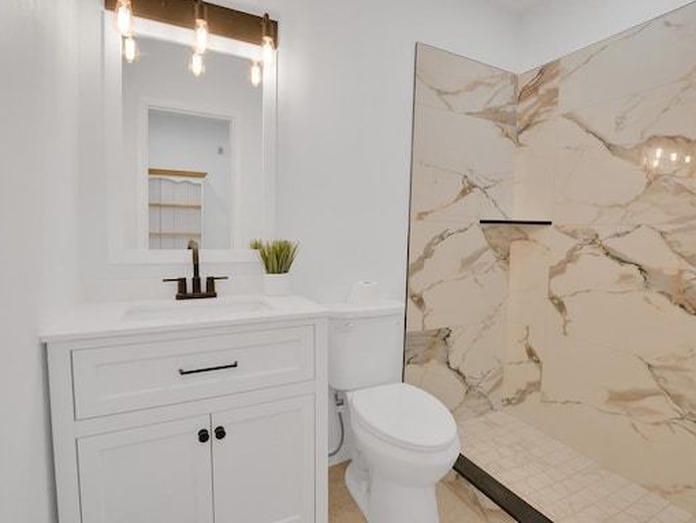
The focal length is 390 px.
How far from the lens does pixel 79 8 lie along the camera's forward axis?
4.66 feet

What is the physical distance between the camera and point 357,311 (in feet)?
5.65

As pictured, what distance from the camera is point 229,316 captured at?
1237 mm

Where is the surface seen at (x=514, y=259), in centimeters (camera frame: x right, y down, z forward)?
(106, -1, 244)

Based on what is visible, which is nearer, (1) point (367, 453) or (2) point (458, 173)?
(1) point (367, 453)

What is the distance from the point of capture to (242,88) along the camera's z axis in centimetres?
169

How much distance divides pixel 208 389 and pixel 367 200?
1.15 m

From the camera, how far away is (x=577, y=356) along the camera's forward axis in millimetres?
2074

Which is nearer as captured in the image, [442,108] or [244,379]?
[244,379]

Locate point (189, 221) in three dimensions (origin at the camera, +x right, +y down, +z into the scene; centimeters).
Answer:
(-66, -17, 163)

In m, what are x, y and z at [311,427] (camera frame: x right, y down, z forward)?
(-0.13, 0.58, 1.36)

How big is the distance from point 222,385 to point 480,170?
5.96ft

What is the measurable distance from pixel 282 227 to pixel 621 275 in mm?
1658

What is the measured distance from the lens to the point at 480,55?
2.23 meters

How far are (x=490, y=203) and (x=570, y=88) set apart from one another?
2.38 ft

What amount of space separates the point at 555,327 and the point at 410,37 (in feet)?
5.81

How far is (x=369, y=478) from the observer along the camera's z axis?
1723 millimetres

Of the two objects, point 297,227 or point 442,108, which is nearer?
point 297,227

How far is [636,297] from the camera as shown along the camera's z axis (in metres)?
1.81

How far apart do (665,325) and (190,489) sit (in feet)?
6.63

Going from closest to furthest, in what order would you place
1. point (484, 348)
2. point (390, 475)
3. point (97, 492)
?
1. point (97, 492)
2. point (390, 475)
3. point (484, 348)

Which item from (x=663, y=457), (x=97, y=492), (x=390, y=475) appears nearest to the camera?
(x=97, y=492)

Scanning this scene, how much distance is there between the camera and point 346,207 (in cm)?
190
